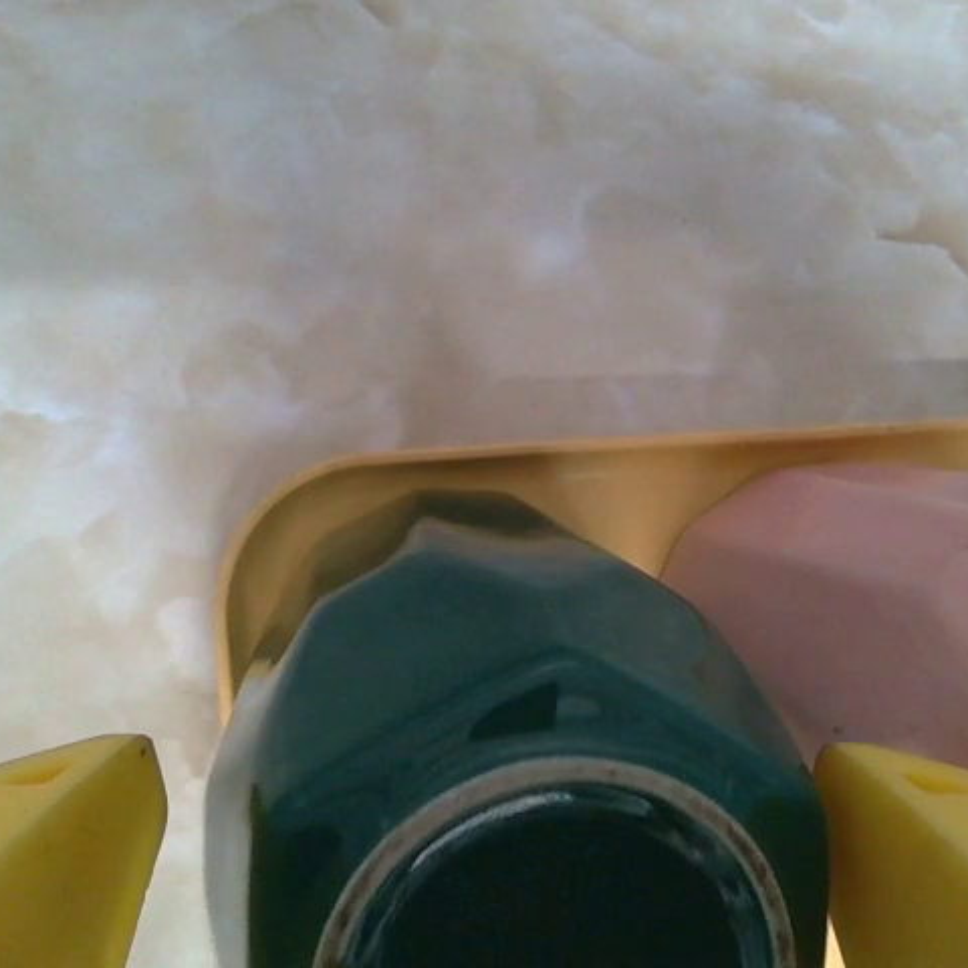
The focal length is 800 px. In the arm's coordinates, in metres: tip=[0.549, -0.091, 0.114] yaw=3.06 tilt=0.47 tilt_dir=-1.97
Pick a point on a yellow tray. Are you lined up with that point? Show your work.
Yellow tray: at (628, 495)
Going straight down, the gripper lands at: (485, 780)
Offset right in the picture ≈ 0.047 m
Offset up in the picture ≈ 0.033 m
Picture right, in the arm's axes = (cos(yaw), sin(yaw)) = (cos(3.06), sin(3.06)) = (-0.997, 0.082)
Picture up, in the arm's axes = (-sin(yaw), cos(yaw)) = (-0.082, -0.997)
Move = offset right × picture right + offset up × picture up = 0.047 × (-0.997, 0.082) + 0.033 × (-0.082, -0.997) = (-0.050, -0.029) m
Target = tip + move = (0.549, -0.091) + (-0.050, -0.029) = (0.499, -0.120) m
Distance to move = √((-0.050)² + (-0.029)²) = 0.058 m
Lined up (within 0.02 m)? 0.058 ≥ 0.02, so no
